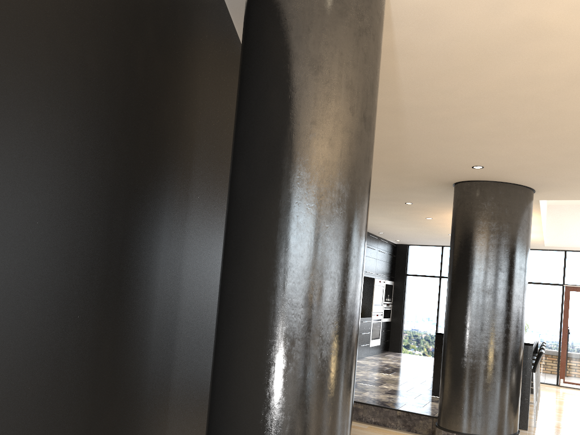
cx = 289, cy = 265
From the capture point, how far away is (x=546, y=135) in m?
3.56

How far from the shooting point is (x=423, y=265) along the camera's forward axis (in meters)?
11.5

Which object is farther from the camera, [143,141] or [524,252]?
[524,252]

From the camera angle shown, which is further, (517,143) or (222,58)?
(517,143)

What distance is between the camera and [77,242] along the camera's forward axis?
1139 millimetres

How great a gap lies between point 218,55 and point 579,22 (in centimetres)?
156

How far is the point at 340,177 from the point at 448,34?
1.12 meters

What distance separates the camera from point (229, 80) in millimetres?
2389

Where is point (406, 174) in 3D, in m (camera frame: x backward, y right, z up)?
(-5.04, 1.18, 0.91)

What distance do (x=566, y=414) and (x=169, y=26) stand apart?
783cm

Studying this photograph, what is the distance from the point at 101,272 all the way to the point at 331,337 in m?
0.80

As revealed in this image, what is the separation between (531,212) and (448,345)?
1.63 m

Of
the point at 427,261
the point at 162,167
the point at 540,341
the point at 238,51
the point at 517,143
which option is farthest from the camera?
the point at 427,261

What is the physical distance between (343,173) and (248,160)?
1.11 feet

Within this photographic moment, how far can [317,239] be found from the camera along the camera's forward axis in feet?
5.56

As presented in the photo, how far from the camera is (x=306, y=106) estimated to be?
5.59 feet

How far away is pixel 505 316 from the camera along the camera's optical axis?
4974mm

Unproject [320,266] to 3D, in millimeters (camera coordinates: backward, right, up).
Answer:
(-1697, 103, -4)

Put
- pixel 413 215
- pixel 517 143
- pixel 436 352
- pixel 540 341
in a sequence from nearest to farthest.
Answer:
pixel 517 143 → pixel 436 352 → pixel 413 215 → pixel 540 341

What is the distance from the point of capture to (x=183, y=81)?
1757 mm

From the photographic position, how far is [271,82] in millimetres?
1740

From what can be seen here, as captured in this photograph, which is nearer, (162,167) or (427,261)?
(162,167)

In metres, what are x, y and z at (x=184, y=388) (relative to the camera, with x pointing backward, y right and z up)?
(-2.08, -0.44, -0.51)
